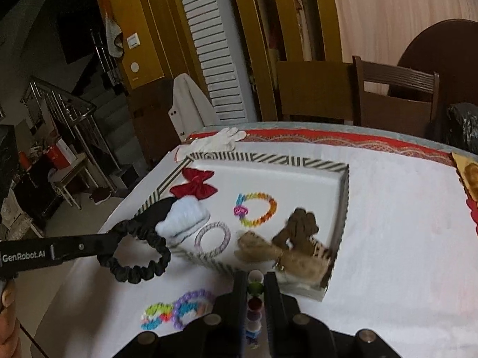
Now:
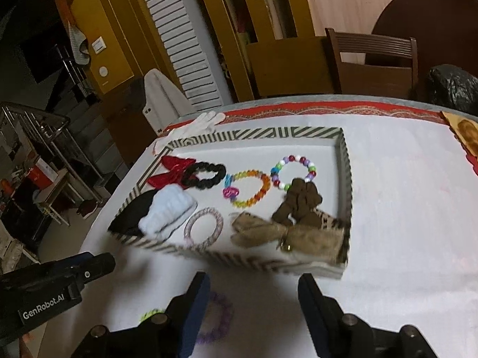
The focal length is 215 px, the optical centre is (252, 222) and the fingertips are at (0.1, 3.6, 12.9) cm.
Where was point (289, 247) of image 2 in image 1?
[282, 268]
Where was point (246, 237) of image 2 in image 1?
[248, 254]
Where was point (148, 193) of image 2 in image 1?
[167, 200]
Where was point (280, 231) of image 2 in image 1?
[277, 253]
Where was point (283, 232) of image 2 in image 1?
[279, 254]
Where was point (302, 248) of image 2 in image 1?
[292, 270]
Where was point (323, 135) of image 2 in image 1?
[331, 169]
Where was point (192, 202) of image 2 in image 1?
[206, 214]
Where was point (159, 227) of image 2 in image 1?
[174, 233]
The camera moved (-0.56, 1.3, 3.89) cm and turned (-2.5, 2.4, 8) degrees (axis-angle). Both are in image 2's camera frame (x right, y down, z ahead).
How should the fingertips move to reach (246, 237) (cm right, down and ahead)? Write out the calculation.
Same point in image 1: (248, 254)
Lens distortion: small
With the camera's turn undone = (248, 254) rotated by (2.5, -2.4, -8) degrees = (243, 245)
Parallax in y = 245 - 237 = 8 px, too small to triangulate
Depth by eye ~ 22.3 cm
Right of the camera = (x - centre x) * depth / focal length = (246 - 252) * 22.3 / 215 = -0.6 cm
Down from the camera = (y - centre y) * depth / focal length = (237 - 222) * 22.3 / 215 = 1.6 cm
Offset = (right, down, depth) - fingertips = (-0.6, 1.6, 22.3) - (0.1, 3.6, 12.9) = (-0.7, -2.0, 9.4) cm
Is that point where the fingertips would close? no
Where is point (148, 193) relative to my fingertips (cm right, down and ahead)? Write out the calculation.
Same point in image 1: (167, 200)
Lens distortion: too large to triangulate
Depth by eye ~ 29.8 cm
Right of the camera ~ -15.7 cm
Down from the camera ~ -4.5 cm
Offset = (right, down, depth) - fingertips = (-15.7, -4.5, 29.8) - (0.1, 3.6, 12.9) = (-15.8, -8.1, 16.9) cm
Is that point where the fingertips would close? no
